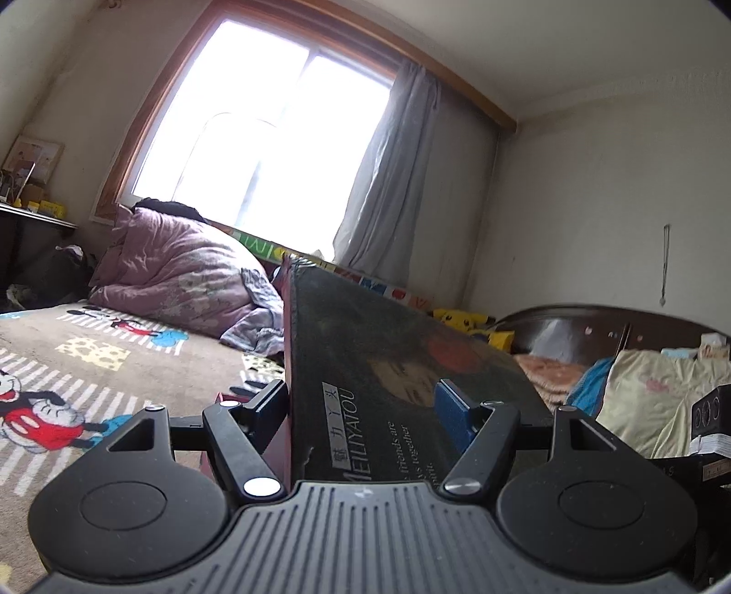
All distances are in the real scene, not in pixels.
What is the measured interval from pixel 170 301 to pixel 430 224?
1.568 m

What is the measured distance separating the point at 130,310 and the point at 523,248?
77.97 inches

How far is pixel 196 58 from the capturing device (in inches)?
54.21

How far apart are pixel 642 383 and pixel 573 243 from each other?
1046 mm

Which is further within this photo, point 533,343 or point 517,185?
point 517,185

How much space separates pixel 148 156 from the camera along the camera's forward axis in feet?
4.525

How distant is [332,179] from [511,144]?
1.364 metres

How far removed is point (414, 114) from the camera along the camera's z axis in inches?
71.68

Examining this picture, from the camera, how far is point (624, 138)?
4.256 feet

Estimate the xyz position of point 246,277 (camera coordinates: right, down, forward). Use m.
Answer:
(-0.434, -0.105, 1.220)

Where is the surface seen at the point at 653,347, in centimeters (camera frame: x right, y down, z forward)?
(118.4, 17.3, 100.1)

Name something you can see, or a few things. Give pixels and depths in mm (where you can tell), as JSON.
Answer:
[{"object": "large dark flat box", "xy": [389, 361]}, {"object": "pink quilt", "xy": [183, 274], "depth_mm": 1034}, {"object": "Mickey Mouse blanket", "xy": [69, 366]}]

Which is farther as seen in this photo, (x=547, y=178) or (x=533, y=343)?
(x=547, y=178)

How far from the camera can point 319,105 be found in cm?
173.4

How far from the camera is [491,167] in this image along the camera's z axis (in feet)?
7.285

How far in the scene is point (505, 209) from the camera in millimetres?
2061

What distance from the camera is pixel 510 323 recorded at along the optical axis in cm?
174.3

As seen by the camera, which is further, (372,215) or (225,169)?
(372,215)
